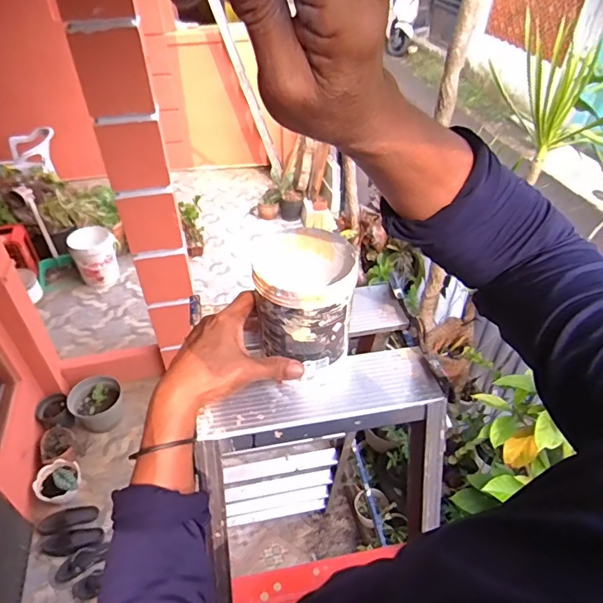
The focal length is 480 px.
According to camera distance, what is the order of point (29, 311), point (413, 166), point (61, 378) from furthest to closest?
point (61, 378), point (29, 311), point (413, 166)

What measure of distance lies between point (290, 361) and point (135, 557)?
220mm

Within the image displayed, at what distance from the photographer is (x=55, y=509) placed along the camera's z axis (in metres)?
2.26

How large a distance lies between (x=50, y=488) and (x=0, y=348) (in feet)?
2.34

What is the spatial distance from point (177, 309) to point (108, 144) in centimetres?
88.4

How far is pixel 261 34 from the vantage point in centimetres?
21.7

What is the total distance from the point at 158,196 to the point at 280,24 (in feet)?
6.69

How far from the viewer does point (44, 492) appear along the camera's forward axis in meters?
2.29

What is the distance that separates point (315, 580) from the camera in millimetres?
633

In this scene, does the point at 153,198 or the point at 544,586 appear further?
the point at 153,198

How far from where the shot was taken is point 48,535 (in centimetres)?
217.7

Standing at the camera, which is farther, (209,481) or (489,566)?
(209,481)

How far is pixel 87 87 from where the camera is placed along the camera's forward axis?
1.81m

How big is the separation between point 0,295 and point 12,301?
80mm

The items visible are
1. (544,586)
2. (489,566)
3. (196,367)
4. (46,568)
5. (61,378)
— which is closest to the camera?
(544,586)

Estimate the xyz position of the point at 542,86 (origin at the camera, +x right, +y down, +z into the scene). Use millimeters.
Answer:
(617, -549, 1214)

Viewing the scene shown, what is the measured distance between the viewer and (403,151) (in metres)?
0.30

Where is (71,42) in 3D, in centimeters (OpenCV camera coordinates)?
(-82.5, -92.9, 170.7)

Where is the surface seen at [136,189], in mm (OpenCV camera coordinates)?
(-723, -491, 2083)

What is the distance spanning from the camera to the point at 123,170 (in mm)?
2018

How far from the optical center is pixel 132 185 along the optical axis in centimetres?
206.6

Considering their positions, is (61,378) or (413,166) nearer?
(413,166)

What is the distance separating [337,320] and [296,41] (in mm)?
291
